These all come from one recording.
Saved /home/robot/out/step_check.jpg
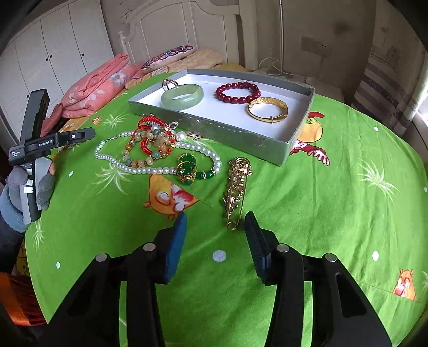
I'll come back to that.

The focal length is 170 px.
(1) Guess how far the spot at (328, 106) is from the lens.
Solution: Looks like 22.1 centimeters.
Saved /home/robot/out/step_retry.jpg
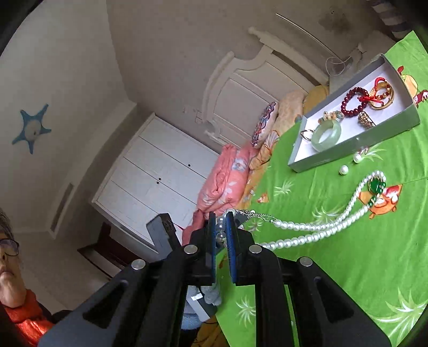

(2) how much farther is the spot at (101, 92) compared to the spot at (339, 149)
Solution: Roughly 151.7 centimeters farther from the camera.
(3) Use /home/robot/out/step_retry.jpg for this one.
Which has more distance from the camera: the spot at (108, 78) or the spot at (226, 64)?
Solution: The spot at (108, 78) is further.
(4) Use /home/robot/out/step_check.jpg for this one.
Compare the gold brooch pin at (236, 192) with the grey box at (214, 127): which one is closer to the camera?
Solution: Looks like the gold brooch pin.
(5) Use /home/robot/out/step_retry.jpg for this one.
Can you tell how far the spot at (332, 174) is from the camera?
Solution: Close to 22.0 centimeters.
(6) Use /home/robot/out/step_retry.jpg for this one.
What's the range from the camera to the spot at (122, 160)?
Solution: 222.8 centimeters from the camera.
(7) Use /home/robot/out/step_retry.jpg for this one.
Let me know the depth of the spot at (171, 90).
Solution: Estimated at 170.7 centimeters.
